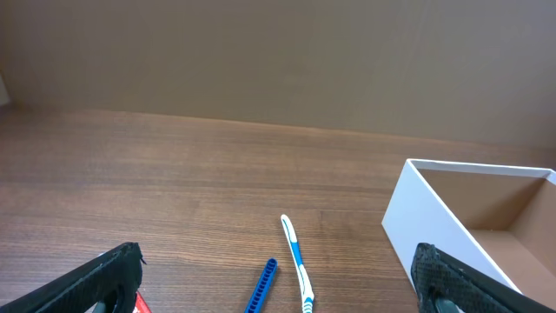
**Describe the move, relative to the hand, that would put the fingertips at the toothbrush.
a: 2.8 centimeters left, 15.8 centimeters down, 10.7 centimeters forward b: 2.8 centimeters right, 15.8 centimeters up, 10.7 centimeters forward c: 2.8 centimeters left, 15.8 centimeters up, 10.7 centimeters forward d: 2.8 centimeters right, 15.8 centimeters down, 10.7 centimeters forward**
d

